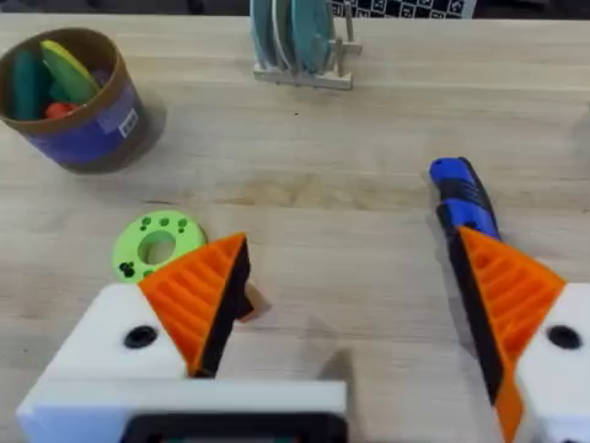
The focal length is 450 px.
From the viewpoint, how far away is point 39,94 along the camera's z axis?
511mm

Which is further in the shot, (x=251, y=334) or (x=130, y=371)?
(x=251, y=334)

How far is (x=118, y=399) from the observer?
0.150 meters

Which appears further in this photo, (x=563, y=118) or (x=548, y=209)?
(x=563, y=118)

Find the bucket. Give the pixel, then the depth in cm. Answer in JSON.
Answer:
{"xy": [63, 100], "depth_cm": 51.5}

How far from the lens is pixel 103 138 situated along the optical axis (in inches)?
19.72

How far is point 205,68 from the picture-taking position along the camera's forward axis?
0.613 metres

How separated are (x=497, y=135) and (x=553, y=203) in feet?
0.337

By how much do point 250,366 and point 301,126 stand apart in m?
0.282

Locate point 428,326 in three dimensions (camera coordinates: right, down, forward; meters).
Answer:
(0.124, 0.098, 0.410)

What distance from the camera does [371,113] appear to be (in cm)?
54.2

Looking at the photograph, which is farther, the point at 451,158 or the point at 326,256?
the point at 451,158

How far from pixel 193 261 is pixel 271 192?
0.302 m

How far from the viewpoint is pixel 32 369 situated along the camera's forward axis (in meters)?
0.440

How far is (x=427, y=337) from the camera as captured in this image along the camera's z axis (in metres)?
0.405

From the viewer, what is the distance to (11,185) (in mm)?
552

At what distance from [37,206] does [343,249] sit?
346 mm

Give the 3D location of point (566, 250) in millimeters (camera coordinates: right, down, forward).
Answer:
(271, 29, 428)

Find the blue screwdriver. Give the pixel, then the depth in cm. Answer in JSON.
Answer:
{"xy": [462, 196], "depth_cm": 43.0}
